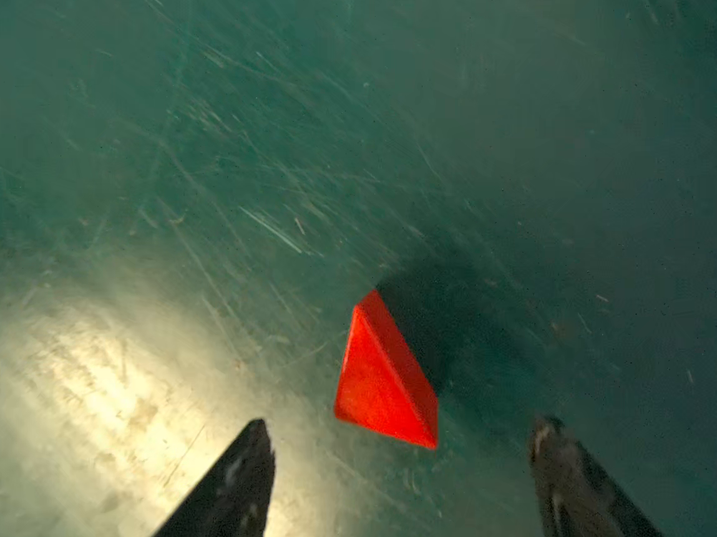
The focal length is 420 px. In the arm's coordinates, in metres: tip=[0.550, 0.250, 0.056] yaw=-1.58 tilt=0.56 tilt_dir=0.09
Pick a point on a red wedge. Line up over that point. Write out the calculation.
Red wedge: pixel (384, 377)
Going straight down, the gripper lands at: (413, 452)
Error right in the picture ≈ -0.007 m
Error up in the picture ≈ 0.016 m
Picture right, in the arm's axes = (cos(yaw), sin(yaw)) = (cos(-1.58), sin(-1.58)) = (-0.009, -1.000)
Picture up, in the arm's axes = (-sin(yaw), cos(yaw)) = (1.000, -0.009)
Move = error right · picture right + error up · picture up = -0.007 · (-0.009, -1.000) + 0.016 · (1.000, -0.009) = (0.016, 0.007) m
Goal = tip + move = (0.550, 0.250) + (0.016, 0.007) = (0.566, 0.257) m
Distance to move = √(0.016² + 0.007²) = 0.017 m
Lined up to begin with (within 0.02 m)? 0.017 < 0.02, so yes
